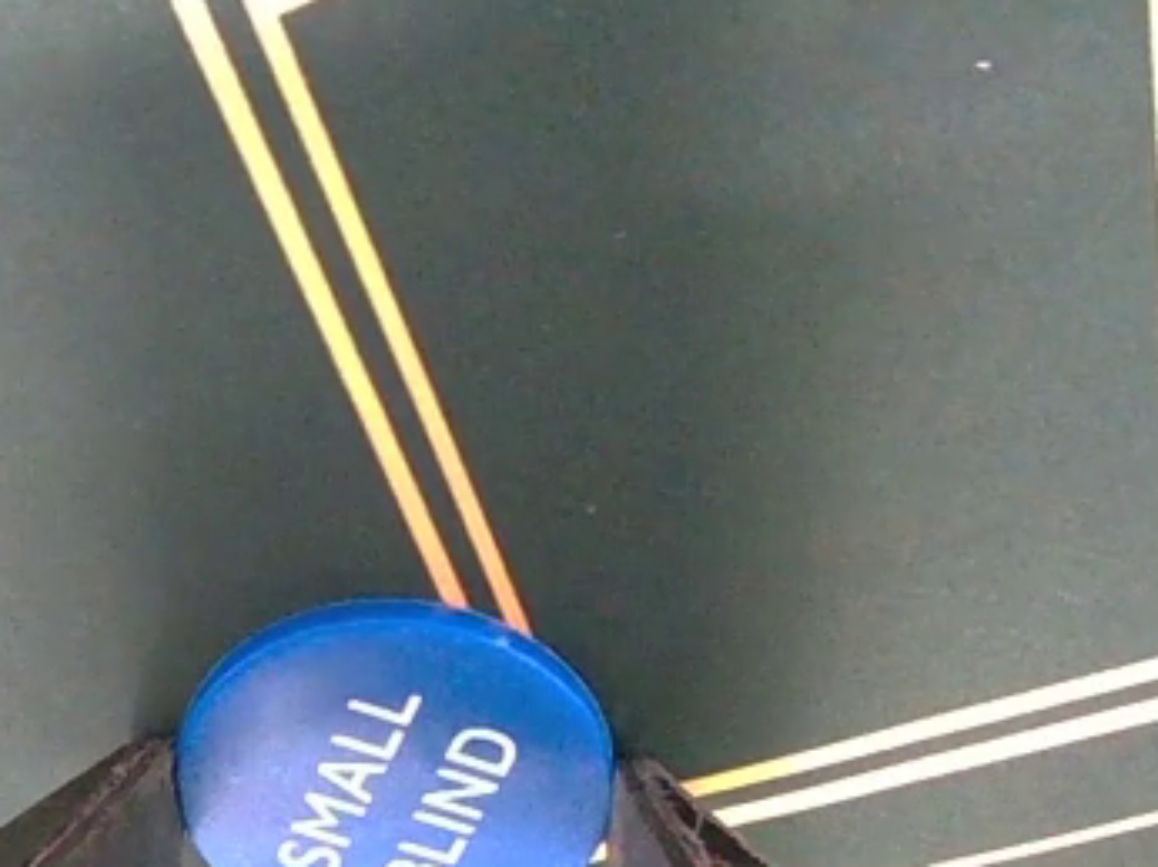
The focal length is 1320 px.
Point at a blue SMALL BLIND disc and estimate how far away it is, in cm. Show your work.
Location: (393, 771)
Endpoints: (179, 773), (614, 773)
Apparent size = 614 − 179 = 435 px
Actual size ≈ 4.8 cm
Distance = focal length × actual size ÷ apparent size = 1320 × 4.8 ÷ 435 = 14.6 cm
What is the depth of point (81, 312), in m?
0.118
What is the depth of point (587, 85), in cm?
10.5
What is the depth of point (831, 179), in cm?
11.0
